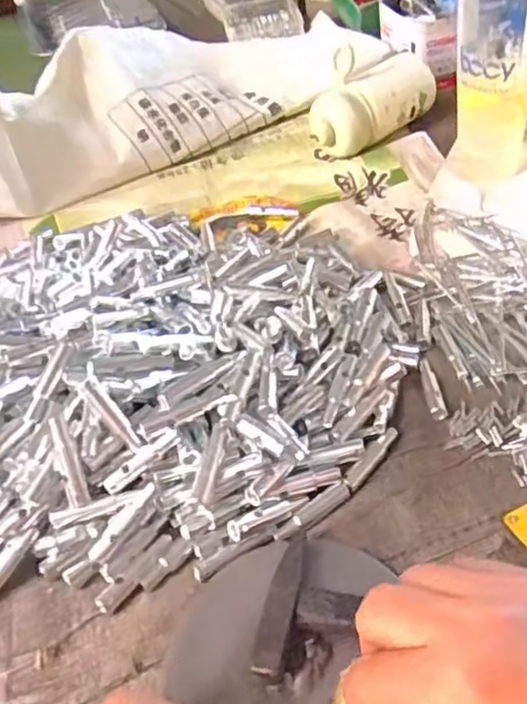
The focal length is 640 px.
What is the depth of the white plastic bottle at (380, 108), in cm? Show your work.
Opposite edges: (313, 102), (434, 101)
Physical span ≈ 12.7 cm
Span in the image = √((434 - 313)² + (102 - 101)²) = 121 px
Distance from the camera = focal length × physical span / span in the image = 640 × 12.7 / 121 = 67.2 cm
